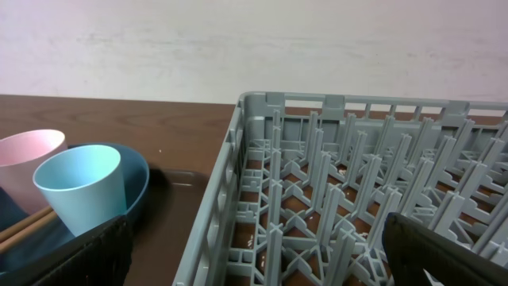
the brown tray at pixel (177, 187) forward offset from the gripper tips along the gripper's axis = 23 cm
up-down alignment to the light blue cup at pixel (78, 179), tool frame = 9 cm down
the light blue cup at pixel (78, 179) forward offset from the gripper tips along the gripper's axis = 17 cm
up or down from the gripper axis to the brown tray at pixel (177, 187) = down
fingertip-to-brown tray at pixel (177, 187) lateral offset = 11 cm to the left
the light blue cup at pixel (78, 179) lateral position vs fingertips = 19 cm to the left
